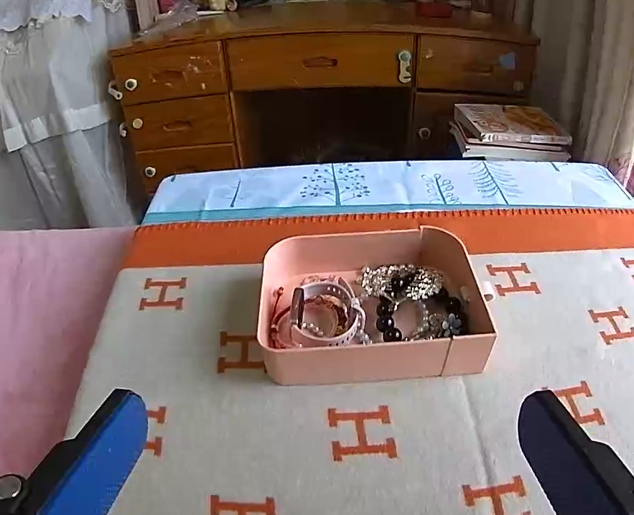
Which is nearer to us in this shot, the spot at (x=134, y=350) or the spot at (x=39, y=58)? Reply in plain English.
The spot at (x=134, y=350).
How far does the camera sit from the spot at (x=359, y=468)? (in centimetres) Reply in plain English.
I'd estimate 28.1 cm.
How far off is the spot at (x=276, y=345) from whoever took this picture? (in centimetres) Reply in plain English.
The camera is 36.0 cm from the spot at (x=276, y=345).
